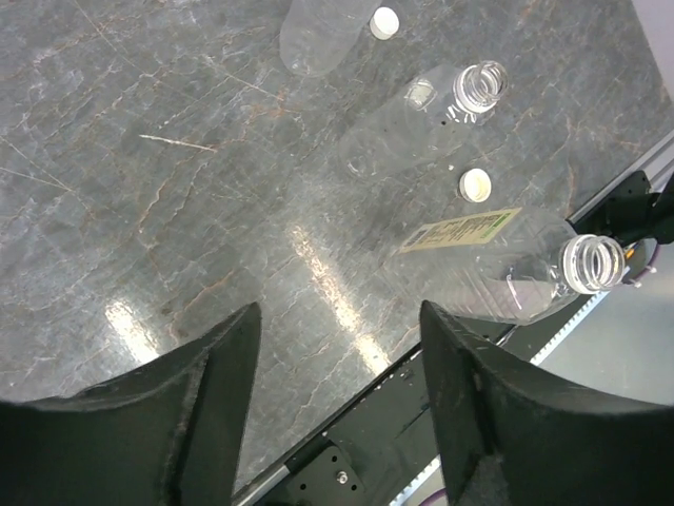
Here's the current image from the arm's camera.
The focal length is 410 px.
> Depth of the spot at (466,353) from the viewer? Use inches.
Around 3.7 inches
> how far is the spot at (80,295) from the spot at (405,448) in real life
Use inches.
Around 14.4 inches
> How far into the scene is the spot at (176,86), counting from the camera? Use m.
Around 0.387 meters
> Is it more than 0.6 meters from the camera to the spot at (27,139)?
No
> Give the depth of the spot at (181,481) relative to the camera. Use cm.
Around 7.4 centimeters
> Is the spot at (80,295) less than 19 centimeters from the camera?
No
